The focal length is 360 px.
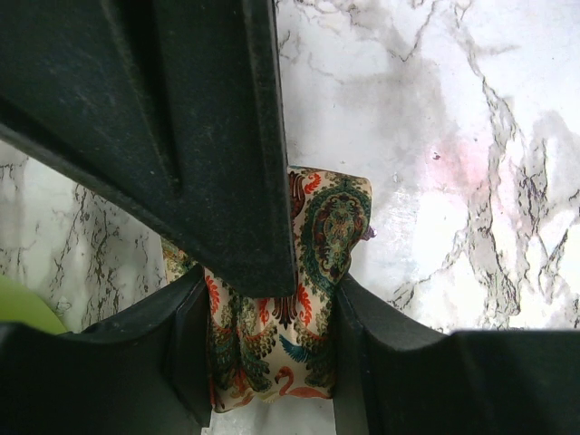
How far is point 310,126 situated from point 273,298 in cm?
9.8

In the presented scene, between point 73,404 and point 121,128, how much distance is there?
0.05 metres

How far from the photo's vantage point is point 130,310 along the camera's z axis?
0.276ft

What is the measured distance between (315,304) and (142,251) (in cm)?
9.6

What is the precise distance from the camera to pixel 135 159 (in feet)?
0.23

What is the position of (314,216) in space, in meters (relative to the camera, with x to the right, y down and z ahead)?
(0.007, -0.002, 0.109)

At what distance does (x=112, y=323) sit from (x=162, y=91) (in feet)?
0.16

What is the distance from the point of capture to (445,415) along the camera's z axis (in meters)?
0.04

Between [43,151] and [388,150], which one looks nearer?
[43,151]

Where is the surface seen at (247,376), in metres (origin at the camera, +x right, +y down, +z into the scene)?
(-0.013, 0.046, 0.106)

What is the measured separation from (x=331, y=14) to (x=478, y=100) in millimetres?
85

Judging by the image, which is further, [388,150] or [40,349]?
[388,150]

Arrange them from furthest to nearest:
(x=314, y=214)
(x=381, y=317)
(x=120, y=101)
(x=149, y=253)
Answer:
(x=149, y=253) > (x=314, y=214) > (x=381, y=317) > (x=120, y=101)

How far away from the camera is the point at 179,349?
0.257 feet

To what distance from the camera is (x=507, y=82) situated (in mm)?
173

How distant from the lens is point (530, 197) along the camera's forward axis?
0.16 m

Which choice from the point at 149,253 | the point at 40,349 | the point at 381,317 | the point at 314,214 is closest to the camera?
the point at 40,349

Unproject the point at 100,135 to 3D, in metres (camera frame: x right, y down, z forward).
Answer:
(-0.037, -0.017, 0.068)

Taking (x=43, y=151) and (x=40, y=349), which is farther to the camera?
(x=43, y=151)

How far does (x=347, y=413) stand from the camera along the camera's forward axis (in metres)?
0.09

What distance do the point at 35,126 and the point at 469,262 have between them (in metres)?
0.16

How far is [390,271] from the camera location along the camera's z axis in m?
0.16

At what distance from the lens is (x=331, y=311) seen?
0.339 ft
